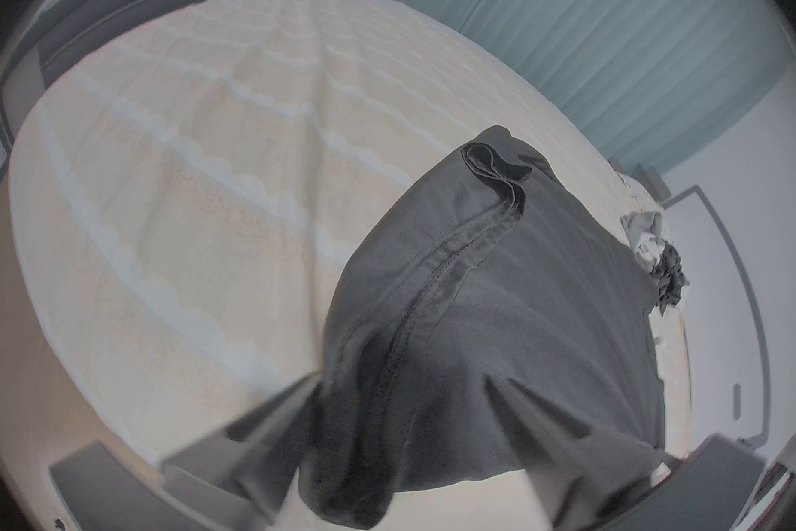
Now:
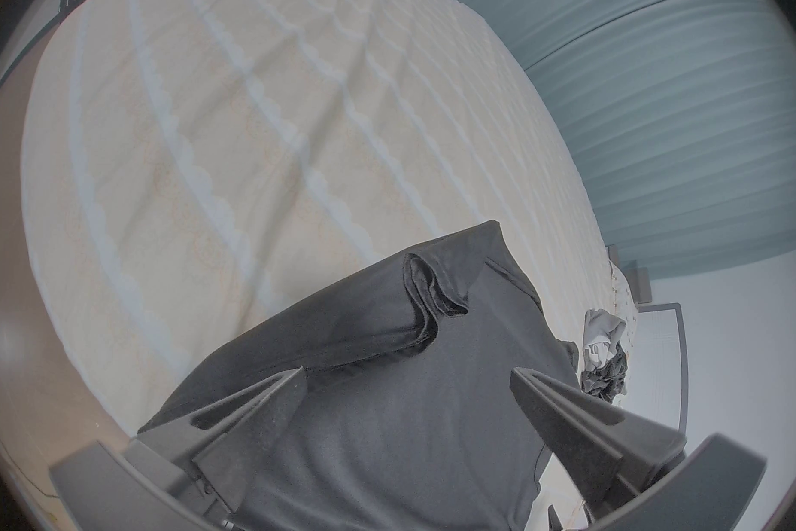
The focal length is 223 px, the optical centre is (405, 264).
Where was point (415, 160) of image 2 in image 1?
[413, 109]
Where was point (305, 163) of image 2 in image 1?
[317, 127]
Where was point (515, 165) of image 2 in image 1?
[496, 101]
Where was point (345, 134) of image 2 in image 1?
[342, 101]
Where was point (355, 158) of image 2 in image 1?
[361, 116]
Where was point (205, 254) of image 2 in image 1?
[242, 226]
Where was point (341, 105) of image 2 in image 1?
[326, 82]
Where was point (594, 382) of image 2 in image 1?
[658, 281]
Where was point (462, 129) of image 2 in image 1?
[436, 81]
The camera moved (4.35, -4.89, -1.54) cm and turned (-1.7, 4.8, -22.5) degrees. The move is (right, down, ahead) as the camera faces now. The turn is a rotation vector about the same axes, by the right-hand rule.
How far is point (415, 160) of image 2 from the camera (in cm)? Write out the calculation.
Match in image 1: (413, 109)
Lens distortion: too large to triangulate
Depth by eye ≈ 22.0 cm
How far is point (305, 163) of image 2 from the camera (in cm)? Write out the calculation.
Match in image 1: (317, 127)
Lens distortion: too large to triangulate
Depth by eye ≈ 15.2 cm
